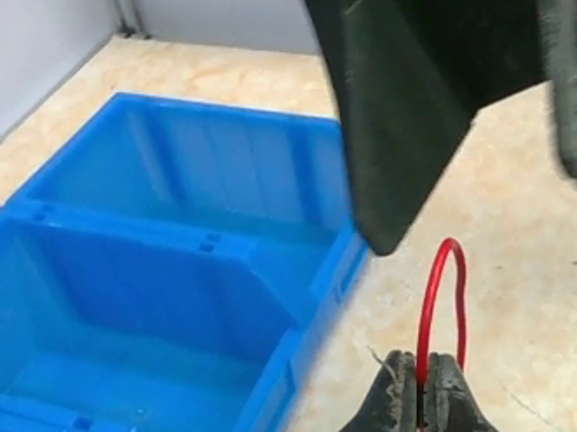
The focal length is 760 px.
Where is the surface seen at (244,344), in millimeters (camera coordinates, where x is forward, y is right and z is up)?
(565, -30, -95)

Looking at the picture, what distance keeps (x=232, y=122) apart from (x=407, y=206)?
447mm

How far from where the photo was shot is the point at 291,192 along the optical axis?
0.660m

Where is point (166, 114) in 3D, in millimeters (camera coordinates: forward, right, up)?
(667, -98, 84)

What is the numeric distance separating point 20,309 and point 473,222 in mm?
369

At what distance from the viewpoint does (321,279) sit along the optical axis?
55.3cm

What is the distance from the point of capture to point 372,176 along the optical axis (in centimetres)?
19.8

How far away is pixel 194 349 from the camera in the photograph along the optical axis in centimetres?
59.6

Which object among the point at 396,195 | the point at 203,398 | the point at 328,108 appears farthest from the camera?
the point at 328,108

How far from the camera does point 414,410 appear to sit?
10.9 centimetres

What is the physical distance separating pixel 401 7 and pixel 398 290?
0.402m

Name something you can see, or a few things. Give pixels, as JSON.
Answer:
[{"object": "single red strand", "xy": [443, 291]}]

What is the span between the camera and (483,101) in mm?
242

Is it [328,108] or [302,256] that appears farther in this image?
[328,108]

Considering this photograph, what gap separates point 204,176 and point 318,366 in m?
0.218

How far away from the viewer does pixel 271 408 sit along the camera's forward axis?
49.4cm

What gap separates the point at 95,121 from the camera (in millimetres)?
658

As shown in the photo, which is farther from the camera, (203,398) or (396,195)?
(203,398)
